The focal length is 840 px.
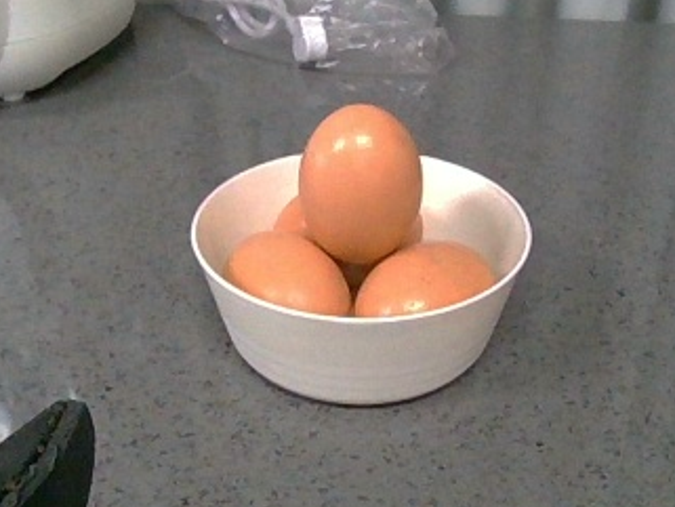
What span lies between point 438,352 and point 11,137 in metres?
0.320

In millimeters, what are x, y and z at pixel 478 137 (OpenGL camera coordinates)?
(82, 67, -482)

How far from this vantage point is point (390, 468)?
26.2 centimetres

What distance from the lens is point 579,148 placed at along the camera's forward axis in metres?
0.471

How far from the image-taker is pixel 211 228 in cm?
30.5

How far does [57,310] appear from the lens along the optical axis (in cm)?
33.4

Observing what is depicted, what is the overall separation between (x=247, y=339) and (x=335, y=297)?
0.108 ft

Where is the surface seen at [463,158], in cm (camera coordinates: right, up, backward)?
(6.9, 5.2, -46.0)

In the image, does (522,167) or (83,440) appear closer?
(83,440)

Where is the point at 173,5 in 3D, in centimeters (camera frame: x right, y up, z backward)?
(-13.8, 20.9, -70.2)

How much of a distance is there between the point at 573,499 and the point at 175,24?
1.732 feet

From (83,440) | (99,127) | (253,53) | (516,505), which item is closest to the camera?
(83,440)

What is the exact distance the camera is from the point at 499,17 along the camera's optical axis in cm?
69.5

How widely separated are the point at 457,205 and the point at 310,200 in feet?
0.245

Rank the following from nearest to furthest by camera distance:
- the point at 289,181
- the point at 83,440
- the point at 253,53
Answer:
the point at 83,440, the point at 289,181, the point at 253,53

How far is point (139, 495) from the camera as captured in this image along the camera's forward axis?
25.3 centimetres

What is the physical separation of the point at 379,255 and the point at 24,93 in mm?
329

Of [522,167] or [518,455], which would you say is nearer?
[518,455]

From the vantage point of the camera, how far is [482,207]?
32.6 cm

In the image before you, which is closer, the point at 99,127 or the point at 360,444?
the point at 360,444

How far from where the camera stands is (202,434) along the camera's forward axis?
0.901 feet

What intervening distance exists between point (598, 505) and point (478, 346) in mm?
65

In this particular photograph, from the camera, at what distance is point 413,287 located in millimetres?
269
